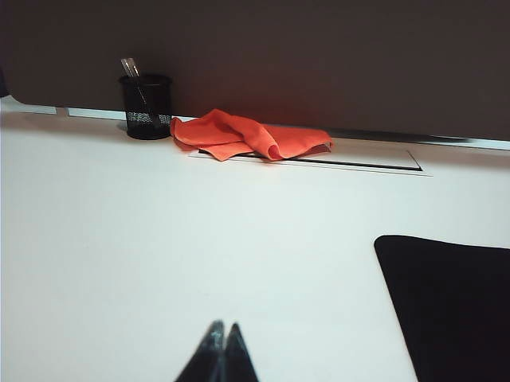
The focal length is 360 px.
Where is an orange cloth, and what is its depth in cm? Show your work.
Pixel: (246, 137)
Opposite edges: (170, 125), (311, 153)
Size in pixels = √((311 − 170)² + (153 − 125)²) = 144 px
Physical size ≈ 26.5 cm
Depth = focal length × physical size ÷ size in pixels = 360 × 26.5 ÷ 144 = 66.2 cm
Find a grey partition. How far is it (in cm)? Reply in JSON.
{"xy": [318, 56], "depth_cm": 64.2}
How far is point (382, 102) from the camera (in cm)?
67.2
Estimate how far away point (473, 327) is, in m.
0.306
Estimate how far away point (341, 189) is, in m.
0.528
